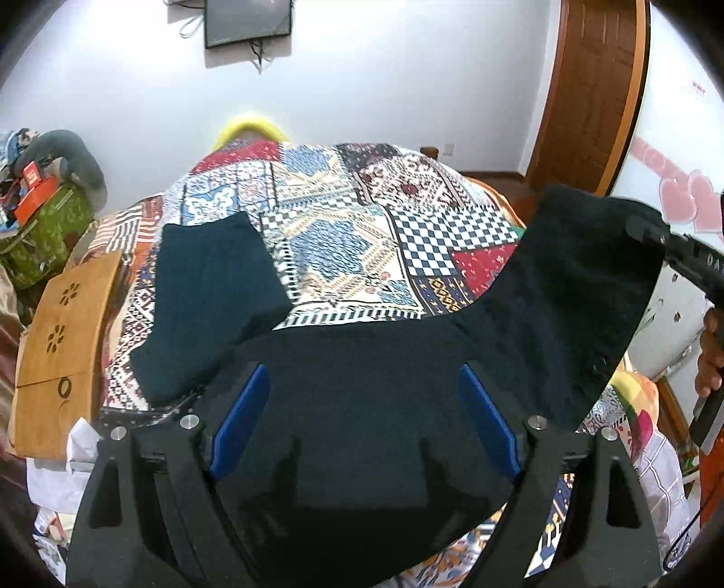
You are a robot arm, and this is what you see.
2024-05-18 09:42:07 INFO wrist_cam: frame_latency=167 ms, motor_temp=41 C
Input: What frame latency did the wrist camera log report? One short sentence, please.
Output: The log reported a frame latency of 167 ms.
Input: So how far away from us is point (362, 62) in this picture?
Output: 107.9cm
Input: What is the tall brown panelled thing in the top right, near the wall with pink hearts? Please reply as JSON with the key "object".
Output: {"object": "door"}
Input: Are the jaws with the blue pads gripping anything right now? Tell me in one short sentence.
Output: No, the jaws with the blue pads are open and not gripping anything.
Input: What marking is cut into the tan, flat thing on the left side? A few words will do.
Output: Flower-like clusters of dark petals
